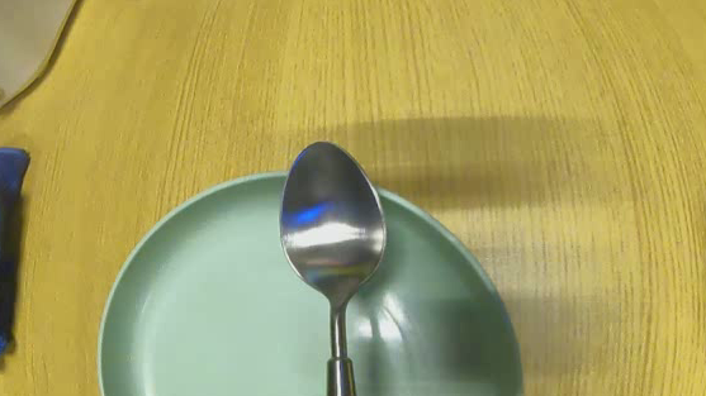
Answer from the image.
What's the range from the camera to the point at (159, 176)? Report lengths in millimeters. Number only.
234
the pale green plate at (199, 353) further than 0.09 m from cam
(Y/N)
Y.
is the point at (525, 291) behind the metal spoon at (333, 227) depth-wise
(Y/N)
Y.
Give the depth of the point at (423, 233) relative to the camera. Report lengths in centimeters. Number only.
17
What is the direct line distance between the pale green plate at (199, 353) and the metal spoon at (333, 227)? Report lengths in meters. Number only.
0.11
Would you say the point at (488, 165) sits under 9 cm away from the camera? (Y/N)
N.
